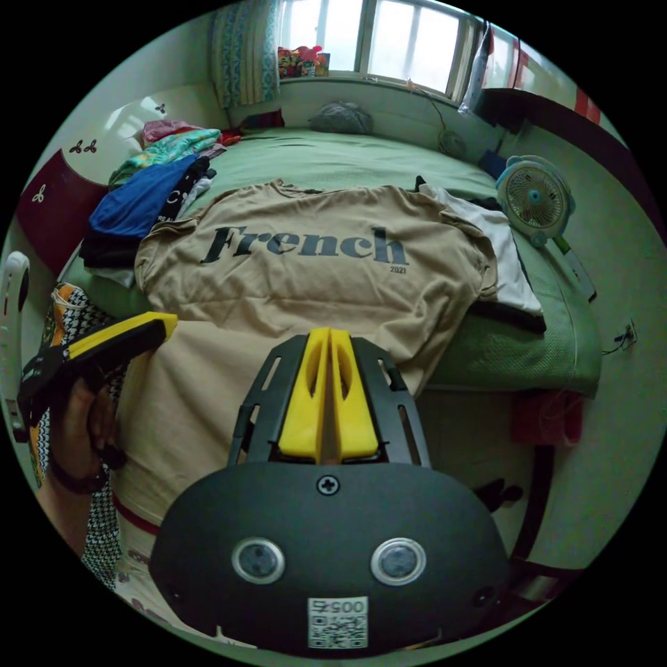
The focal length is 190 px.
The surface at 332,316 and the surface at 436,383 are 20 cm apart.
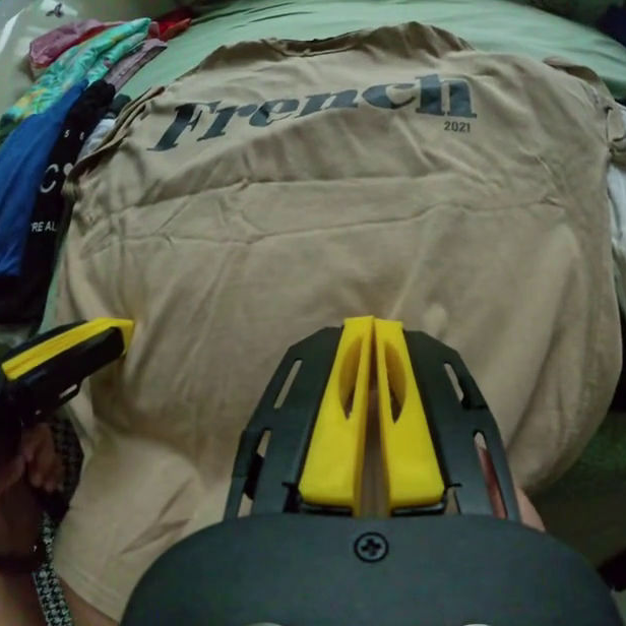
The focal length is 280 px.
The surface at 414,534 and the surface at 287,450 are 4 cm apart.
